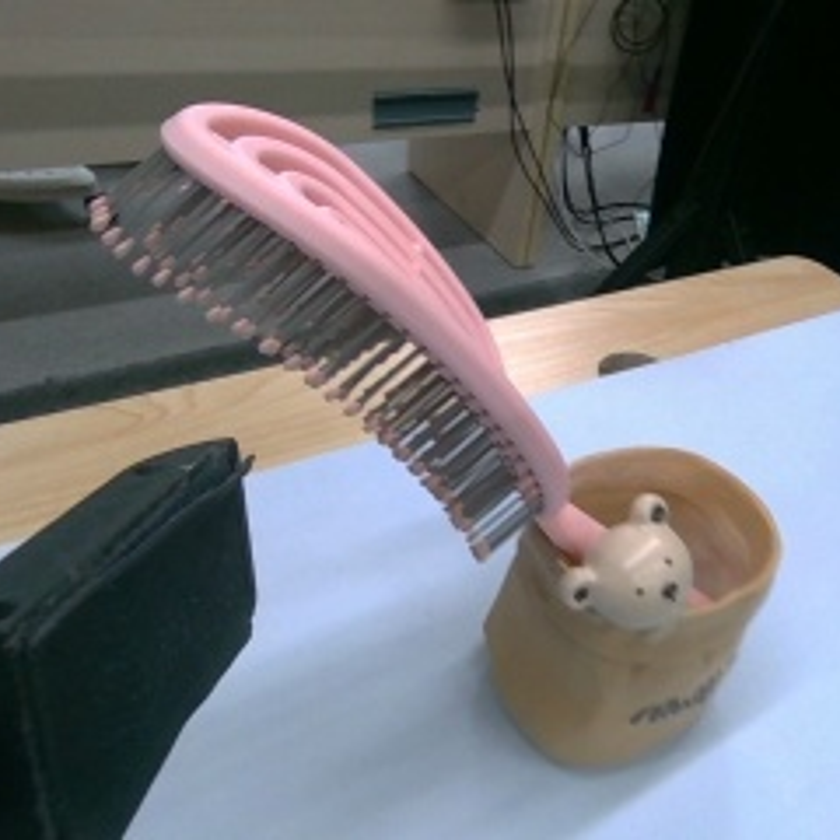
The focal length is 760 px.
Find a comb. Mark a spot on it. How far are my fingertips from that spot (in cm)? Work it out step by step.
Where the fingertips would meet: at (597, 470), depth ≈ 11.4 cm
Comb: at (246, 218), depth ≈ 12.2 cm
Forward = object depth - fingertip depth = 12.2 - 11.4 = 0.8 cm
Right of the fingertips ≈ -5.6 cm
Down from the fingertips ≈ -4.0 cm
Straight-line distance = √(forward² + right² + down²) = √(0.8² + (-5.6)² + (-4.0)²) = 6.9 cm
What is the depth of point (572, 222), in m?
1.87
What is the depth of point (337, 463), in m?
0.34
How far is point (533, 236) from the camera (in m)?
1.72
